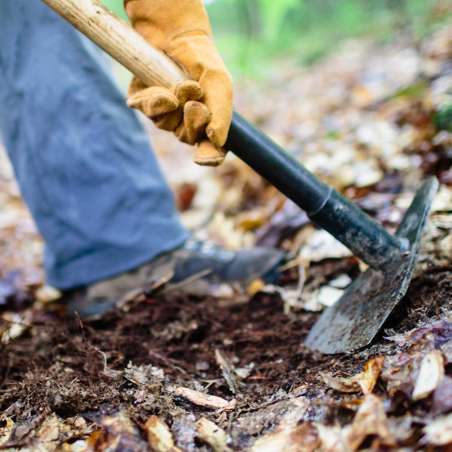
Estimate the camera's range to the wood chip seen at (202, 398). No need to be exact. Answer: 464 mm.
Estimate the camera's range to the metal tool head seen at (374, 288). No need to be exact. Answer: 518 mm.
Estimate the camera's range to the black metal shaft seen at (313, 195). No need to be exact. Answer: 522 mm.
Estimate the camera's range to the dry fallen leaf seen at (357, 379). No need to be exact. Answer: 426 mm.
